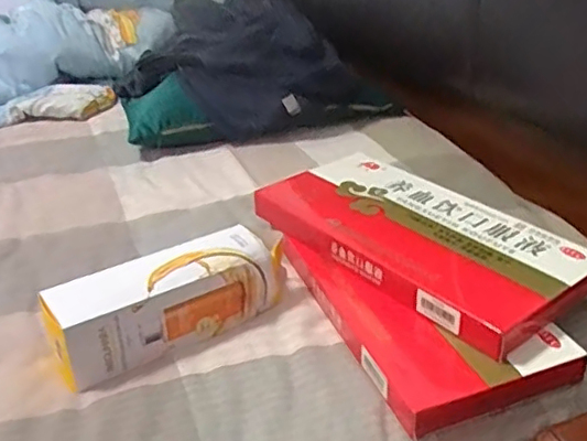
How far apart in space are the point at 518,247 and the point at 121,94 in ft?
2.289

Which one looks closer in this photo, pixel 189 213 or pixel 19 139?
pixel 189 213

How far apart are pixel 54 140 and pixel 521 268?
2.456ft

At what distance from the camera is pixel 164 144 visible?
951 millimetres

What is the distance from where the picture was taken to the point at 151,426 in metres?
0.486

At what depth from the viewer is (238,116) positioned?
96.3 centimetres

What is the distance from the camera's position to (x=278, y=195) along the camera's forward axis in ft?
2.313

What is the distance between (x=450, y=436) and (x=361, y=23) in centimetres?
76.1

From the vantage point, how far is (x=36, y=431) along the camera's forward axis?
0.487 meters

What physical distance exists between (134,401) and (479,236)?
13.50 inches

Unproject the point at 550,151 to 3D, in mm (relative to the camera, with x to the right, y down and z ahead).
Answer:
(370, -99, 929)

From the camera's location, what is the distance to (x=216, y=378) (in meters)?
0.538

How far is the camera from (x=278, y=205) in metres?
0.699

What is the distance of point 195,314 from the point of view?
0.574m

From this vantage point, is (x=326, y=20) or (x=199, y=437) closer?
(x=199, y=437)

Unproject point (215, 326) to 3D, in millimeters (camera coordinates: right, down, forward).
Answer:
(-70, 95, 593)

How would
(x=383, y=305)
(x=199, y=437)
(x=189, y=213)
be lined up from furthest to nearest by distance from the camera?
(x=189, y=213) > (x=383, y=305) > (x=199, y=437)

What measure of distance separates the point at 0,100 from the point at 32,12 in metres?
0.195

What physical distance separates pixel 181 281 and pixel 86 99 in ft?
2.231

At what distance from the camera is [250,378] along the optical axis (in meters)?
0.538

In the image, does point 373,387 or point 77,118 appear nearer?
point 373,387

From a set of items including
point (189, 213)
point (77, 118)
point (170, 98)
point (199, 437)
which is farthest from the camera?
point (77, 118)

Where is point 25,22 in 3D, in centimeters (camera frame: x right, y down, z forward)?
(-47.1, -34.8, 117.8)
